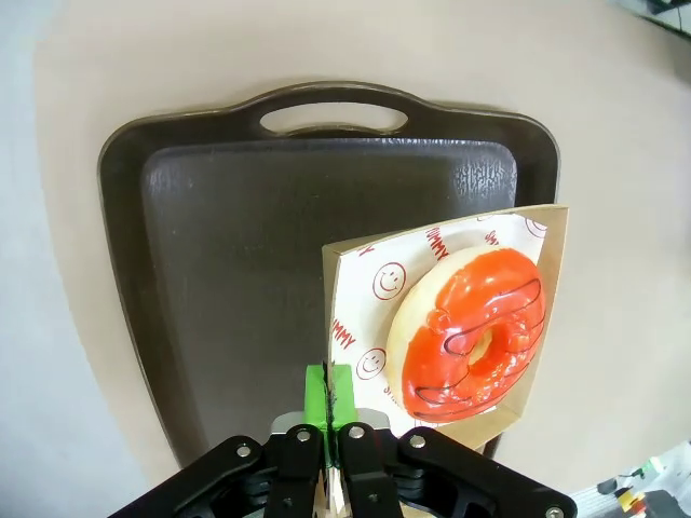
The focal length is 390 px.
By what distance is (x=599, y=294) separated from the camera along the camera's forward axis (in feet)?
0.960

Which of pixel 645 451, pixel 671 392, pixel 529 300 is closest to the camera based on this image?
pixel 529 300

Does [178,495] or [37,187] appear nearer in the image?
[178,495]

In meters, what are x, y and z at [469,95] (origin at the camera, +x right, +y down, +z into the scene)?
(0.079, -0.107, 0.225)

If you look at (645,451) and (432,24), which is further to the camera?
(645,451)

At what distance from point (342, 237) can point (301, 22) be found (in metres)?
0.139

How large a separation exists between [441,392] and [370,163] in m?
0.143

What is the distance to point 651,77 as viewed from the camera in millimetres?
223

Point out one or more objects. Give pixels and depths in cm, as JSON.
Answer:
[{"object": "little cardboard box", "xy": [346, 313], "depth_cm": 14.8}, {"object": "red donut", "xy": [475, 329], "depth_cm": 15.0}]

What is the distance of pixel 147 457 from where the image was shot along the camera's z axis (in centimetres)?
31.8

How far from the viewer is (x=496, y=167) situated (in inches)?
9.55

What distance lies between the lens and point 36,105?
7.67 inches

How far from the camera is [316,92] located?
187 millimetres

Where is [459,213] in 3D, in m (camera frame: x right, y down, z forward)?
(0.076, -0.034, 0.252)

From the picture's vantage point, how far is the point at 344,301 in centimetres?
14.6

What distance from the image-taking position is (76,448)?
31.3 centimetres

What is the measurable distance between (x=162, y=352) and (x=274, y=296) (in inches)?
3.89

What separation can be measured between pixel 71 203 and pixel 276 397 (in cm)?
21.4
